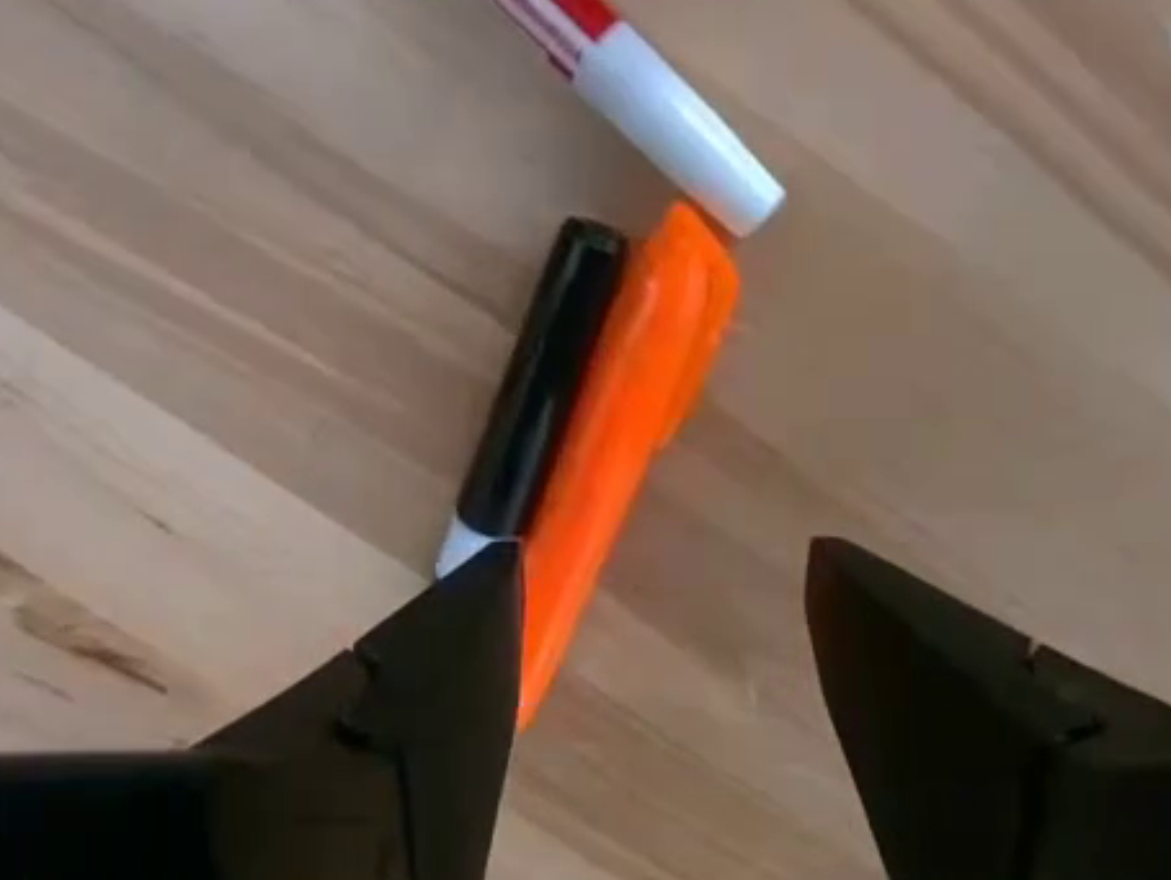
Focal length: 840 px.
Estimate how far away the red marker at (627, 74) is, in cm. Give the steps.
Real size ≈ 1.1 cm
Opposite edges: (595, 107), (653, 49)
Size in pixels = √((653 − 595)² + (107 − 49)²) = 82 px
Depth = focal length × real size ÷ size in pixels = 840 × 1.1 ÷ 82 = 11.3 cm
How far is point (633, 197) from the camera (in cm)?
11.9
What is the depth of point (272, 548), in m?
0.146
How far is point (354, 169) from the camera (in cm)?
12.3
